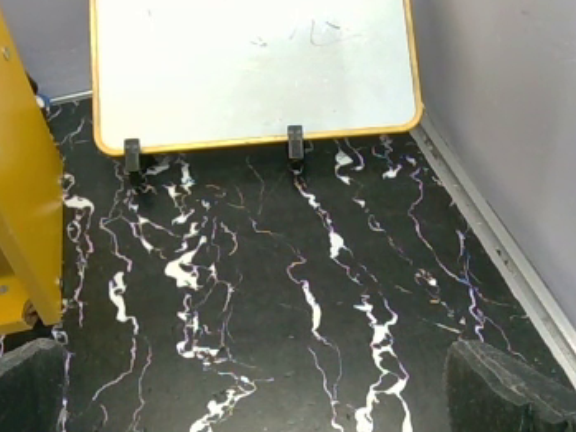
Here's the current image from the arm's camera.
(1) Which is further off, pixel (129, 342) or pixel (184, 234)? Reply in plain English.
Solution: Pixel (184, 234) is the more distant one.
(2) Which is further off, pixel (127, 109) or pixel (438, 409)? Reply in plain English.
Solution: Pixel (127, 109) is the more distant one.
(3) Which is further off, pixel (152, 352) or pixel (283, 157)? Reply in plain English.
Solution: Pixel (283, 157) is the more distant one.
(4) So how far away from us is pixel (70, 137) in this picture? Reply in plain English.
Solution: Approximately 66.3 cm.
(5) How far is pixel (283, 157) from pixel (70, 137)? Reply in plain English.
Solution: 22.1 cm
